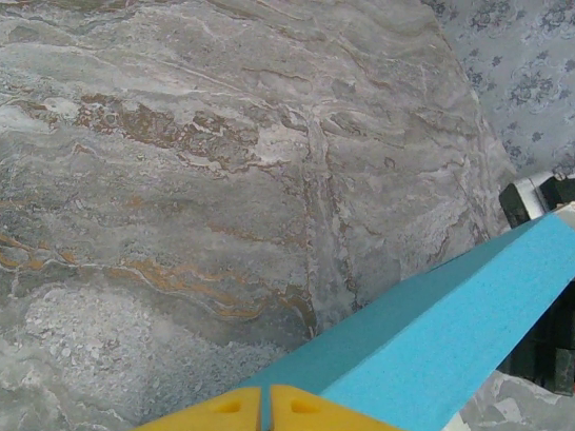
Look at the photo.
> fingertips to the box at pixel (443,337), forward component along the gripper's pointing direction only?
Around 0.045 meters forward.
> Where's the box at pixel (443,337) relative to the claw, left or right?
The answer is right.
